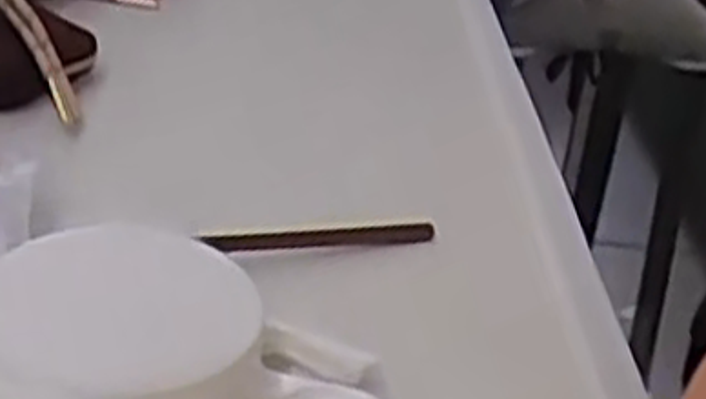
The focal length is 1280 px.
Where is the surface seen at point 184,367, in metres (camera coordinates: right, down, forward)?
(-0.052, 0.052, 0.398)

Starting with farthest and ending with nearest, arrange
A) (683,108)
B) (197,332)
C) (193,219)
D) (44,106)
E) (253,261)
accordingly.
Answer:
(683,108) > (193,219) > (44,106) > (253,261) > (197,332)

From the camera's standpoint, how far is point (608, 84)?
151.3 cm

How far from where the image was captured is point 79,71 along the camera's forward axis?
0.601 metres

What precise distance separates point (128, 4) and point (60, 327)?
343mm

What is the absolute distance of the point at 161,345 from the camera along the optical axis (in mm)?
401

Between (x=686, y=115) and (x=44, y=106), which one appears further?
(x=686, y=115)

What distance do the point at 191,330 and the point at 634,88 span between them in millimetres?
1200

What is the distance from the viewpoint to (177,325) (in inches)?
16.10

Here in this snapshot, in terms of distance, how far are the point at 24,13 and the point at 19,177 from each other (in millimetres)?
157

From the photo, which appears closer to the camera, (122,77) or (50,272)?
(50,272)

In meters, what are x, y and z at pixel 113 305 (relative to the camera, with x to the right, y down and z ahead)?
(-0.078, 0.034, 0.413)

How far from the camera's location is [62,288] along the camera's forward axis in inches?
16.48

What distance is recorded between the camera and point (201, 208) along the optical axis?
680 millimetres

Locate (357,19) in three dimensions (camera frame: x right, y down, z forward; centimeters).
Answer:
(0.3, -11.7, 83.0)

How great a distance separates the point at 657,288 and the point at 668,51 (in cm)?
28.9

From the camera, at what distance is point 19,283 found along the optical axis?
0.422 metres

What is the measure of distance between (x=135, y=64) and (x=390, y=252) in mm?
192

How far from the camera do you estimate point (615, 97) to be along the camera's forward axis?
1.529 meters

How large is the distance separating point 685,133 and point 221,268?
4.215ft

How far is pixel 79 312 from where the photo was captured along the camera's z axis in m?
0.411

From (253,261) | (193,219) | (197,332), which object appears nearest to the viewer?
(197,332)
